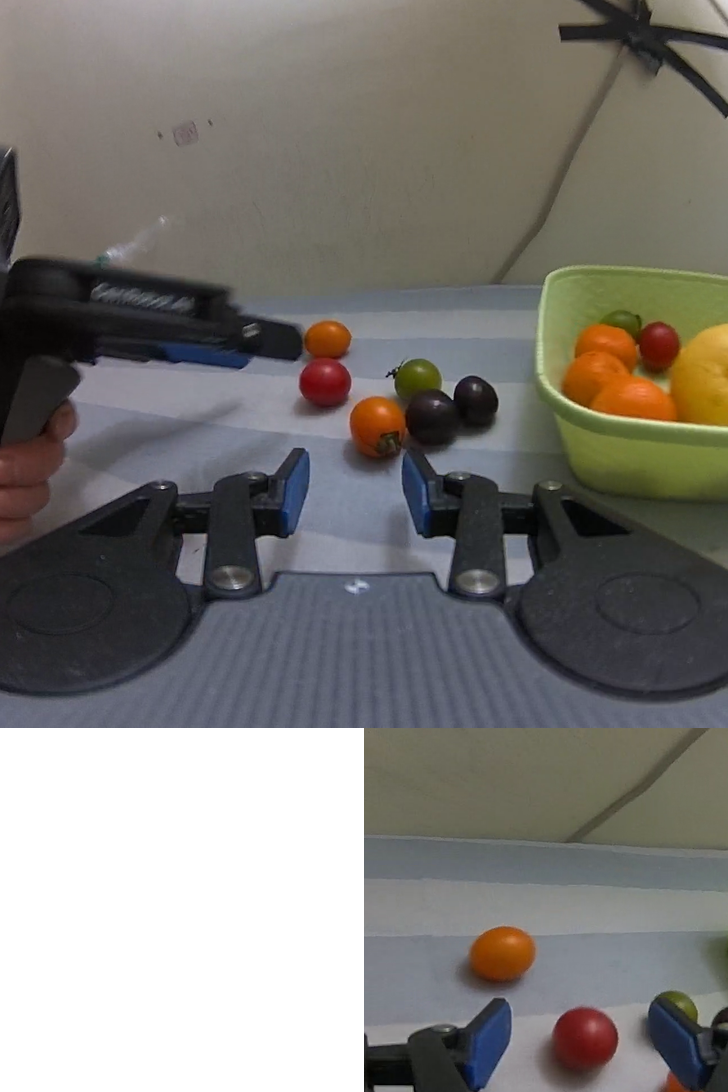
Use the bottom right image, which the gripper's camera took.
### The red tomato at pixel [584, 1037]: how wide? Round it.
1 inch.

